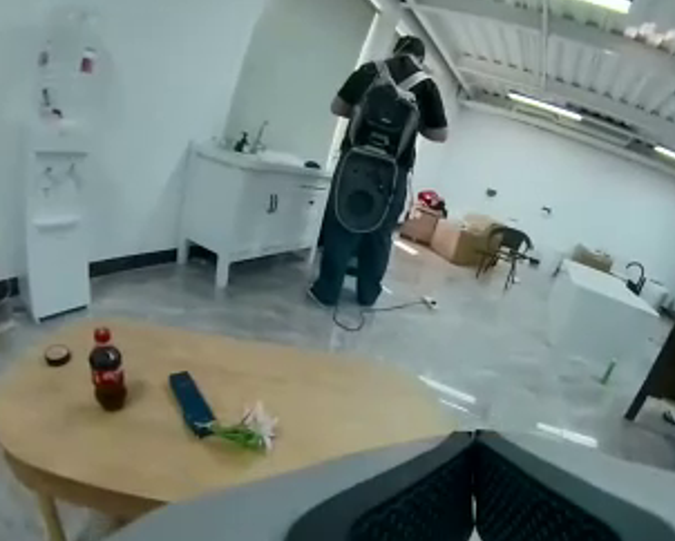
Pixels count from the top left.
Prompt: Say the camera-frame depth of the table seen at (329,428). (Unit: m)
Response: Roughly 0.71 m.

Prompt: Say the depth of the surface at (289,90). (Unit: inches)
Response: Roughly 109 in.

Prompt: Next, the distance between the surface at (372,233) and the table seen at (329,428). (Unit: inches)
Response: Roughly 63 in.

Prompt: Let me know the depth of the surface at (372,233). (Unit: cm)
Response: Roughly 219 cm.

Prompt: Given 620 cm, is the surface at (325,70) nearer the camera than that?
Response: Yes.

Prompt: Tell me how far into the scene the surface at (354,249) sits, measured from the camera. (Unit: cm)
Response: Roughly 218 cm.

